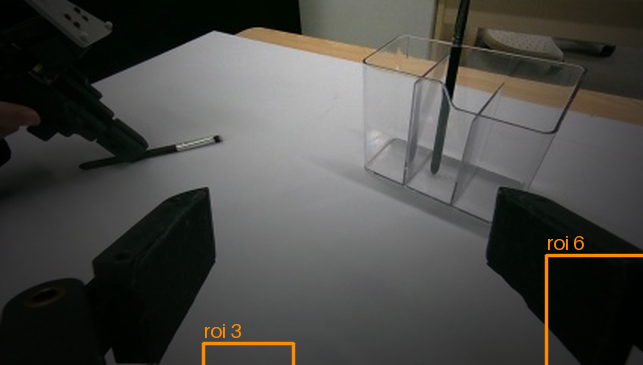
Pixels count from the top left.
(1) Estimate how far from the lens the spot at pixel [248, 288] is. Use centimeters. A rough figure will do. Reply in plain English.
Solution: 22 centimetres or so.
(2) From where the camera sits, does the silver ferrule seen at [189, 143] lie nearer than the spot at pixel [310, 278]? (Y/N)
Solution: N
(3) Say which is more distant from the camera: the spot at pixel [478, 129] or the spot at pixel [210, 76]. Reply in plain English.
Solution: The spot at pixel [210, 76], by depth.
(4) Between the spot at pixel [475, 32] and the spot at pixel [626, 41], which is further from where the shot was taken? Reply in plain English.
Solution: The spot at pixel [475, 32], by depth.
